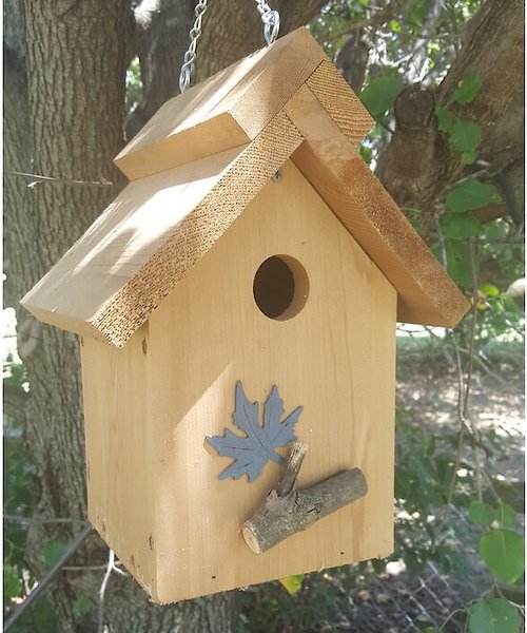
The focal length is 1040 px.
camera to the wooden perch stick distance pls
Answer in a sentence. The camera is separated from the wooden perch stick by 61.4 centimeters.
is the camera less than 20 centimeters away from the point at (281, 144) no
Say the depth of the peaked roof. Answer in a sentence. The camera is separated from the peaked roof by 55.8 centimeters.
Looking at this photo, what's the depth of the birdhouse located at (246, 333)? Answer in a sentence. The distance from the camera to the birdhouse located at (246, 333) is 60.8 centimeters.
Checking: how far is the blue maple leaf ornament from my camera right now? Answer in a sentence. The distance from the camera to the blue maple leaf ornament is 61.2 centimeters.
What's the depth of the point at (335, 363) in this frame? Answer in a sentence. The point at (335, 363) is at a depth of 64.3 centimeters.
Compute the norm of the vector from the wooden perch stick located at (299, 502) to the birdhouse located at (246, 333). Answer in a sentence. The direct distance between the wooden perch stick located at (299, 502) and the birdhouse located at (246, 333) works out to 10.5 centimeters.
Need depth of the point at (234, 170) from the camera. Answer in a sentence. The point at (234, 170) lies at roughly 56.0 centimeters from the camera.
